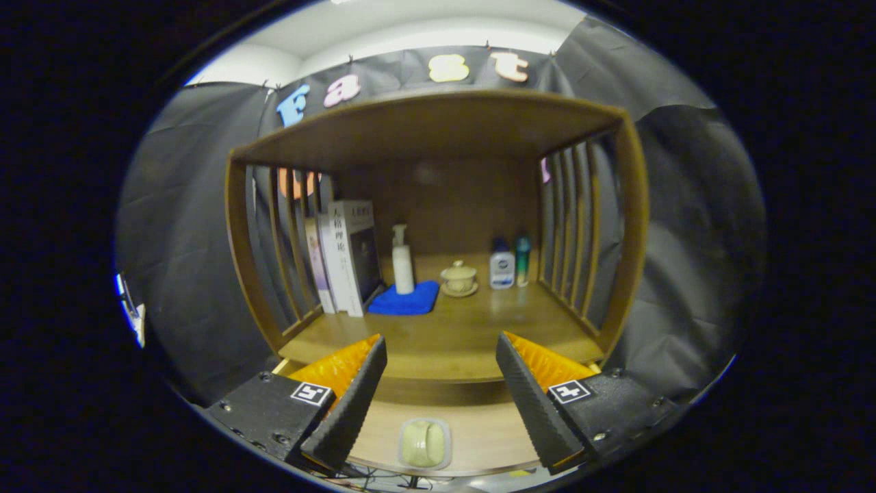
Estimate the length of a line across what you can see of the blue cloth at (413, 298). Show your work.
Real size ≈ 14.6 cm
Edge pixels: (371, 303), (437, 296)
Apparent size = √((437 - 371)² + (303 - 296)²) = 66 px
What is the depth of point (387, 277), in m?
0.572
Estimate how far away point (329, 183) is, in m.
0.492
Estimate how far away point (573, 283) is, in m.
0.346
